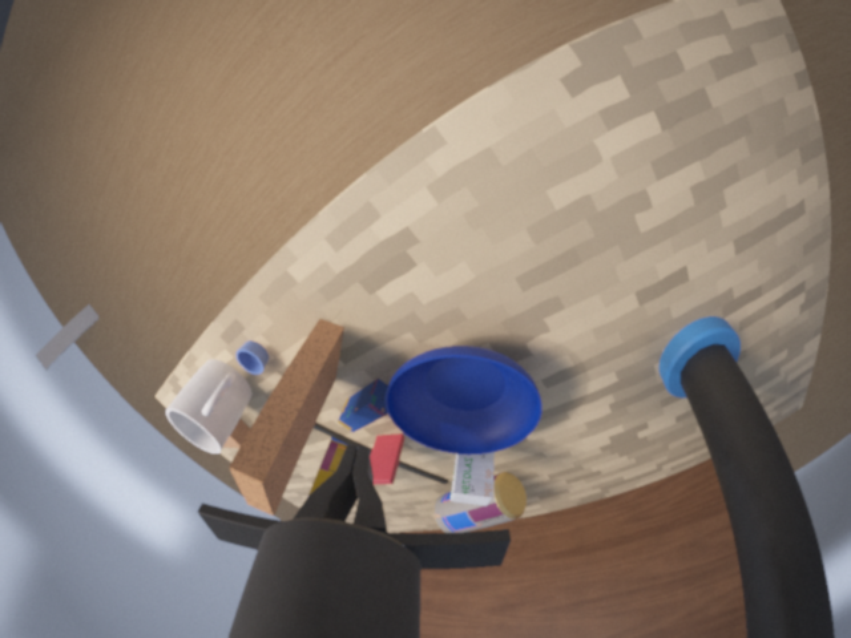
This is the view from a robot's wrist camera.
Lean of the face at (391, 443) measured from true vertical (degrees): 0 degrees
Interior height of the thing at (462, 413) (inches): 1.4 in
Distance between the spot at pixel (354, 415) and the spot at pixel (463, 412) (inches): 4.3 in
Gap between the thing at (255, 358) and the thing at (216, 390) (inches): 0.6 in
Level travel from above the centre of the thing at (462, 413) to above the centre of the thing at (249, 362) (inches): 9.1 in
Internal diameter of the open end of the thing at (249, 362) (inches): 1.2 in
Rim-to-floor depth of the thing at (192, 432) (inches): 3.4 in
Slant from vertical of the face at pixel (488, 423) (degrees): 54 degrees
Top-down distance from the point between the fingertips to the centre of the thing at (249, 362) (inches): 7.9 in
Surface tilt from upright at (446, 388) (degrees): 90 degrees
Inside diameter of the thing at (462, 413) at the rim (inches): 5.3 in
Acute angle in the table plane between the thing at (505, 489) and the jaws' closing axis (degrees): 49 degrees
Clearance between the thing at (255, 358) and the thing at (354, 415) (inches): 3.8 in
